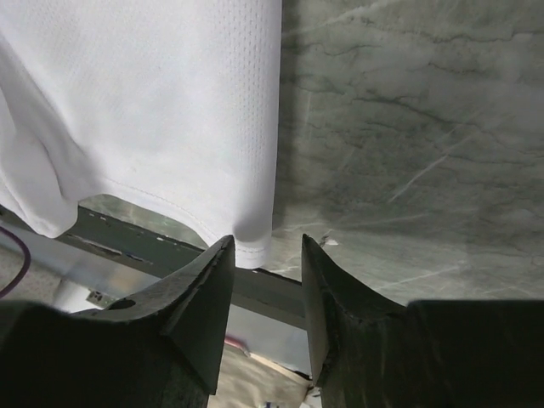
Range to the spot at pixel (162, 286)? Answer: 0.089 m
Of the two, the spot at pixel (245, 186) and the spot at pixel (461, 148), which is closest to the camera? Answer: The spot at pixel (461, 148)
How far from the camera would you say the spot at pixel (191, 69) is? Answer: 0.097 m
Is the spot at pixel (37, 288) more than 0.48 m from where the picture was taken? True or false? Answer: True
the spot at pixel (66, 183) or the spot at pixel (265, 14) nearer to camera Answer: The spot at pixel (265, 14)
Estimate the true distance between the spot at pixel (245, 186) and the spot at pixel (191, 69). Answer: 0.049 m
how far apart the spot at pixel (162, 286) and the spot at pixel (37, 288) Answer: 0.773 m
